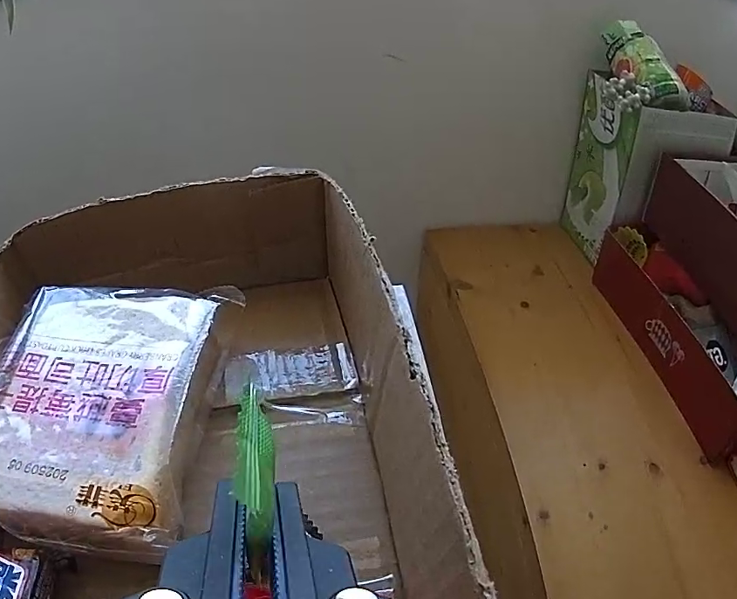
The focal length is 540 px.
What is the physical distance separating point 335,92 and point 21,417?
0.54 metres

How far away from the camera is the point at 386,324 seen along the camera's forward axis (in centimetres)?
17.8

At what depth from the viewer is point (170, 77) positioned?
1.786ft

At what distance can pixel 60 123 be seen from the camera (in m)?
0.54

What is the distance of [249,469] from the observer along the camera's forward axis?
0.326 ft

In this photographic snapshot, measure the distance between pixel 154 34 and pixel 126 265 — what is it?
39.4 cm

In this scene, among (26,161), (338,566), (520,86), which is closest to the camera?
(338,566)

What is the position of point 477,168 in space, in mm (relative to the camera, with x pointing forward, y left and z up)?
(707, -152, 176)

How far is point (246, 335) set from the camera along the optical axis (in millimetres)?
247

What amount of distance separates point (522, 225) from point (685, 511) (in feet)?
1.53

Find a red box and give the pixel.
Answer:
(717,326)

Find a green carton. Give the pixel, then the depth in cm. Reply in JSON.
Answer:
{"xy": [608, 151], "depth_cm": 62.9}

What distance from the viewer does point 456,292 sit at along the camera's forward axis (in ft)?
2.19

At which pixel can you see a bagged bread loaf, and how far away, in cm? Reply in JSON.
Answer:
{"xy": [89, 422], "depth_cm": 16.1}

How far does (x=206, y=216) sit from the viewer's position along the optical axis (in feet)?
0.81

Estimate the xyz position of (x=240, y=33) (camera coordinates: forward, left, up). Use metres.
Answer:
(0.533, 0.125, 0.297)

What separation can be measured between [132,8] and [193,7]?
0.07 meters

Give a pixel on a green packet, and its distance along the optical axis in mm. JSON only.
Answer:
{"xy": [252, 452], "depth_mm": 101}

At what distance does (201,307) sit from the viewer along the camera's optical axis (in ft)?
0.69

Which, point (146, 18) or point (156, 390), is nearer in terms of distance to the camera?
point (156, 390)

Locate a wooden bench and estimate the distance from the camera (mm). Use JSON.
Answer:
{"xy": [638, 474], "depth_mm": 477}

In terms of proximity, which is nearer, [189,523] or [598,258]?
[189,523]

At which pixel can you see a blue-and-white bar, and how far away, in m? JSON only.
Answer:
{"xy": [6, 596], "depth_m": 0.125}
